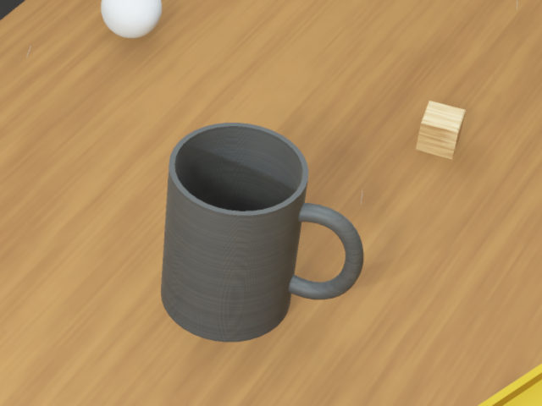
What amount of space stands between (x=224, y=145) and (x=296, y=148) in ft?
0.138

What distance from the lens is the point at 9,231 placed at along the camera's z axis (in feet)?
3.017

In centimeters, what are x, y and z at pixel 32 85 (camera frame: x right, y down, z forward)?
(-15.1, -7.5, 101.9)

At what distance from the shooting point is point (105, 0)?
104.4cm

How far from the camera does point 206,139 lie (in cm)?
85.9

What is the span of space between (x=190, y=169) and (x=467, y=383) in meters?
0.188

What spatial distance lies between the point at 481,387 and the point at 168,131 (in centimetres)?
26.4

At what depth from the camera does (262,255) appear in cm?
83.2

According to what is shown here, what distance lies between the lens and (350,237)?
2.742 feet

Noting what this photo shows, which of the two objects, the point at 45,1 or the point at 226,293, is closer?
the point at 226,293

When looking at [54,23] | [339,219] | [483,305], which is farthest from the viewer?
[54,23]

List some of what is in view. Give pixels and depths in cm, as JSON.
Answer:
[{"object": "cube", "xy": [440, 129], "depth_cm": 98.9}]

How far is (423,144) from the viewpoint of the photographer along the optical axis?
1.000m

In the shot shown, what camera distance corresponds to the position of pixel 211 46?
1065 mm

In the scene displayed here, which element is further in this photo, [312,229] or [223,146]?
[312,229]

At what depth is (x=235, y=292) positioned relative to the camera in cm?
84.6

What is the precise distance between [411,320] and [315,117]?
179 mm

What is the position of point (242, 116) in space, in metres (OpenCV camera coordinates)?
(-0.018, -0.055, 1.015)
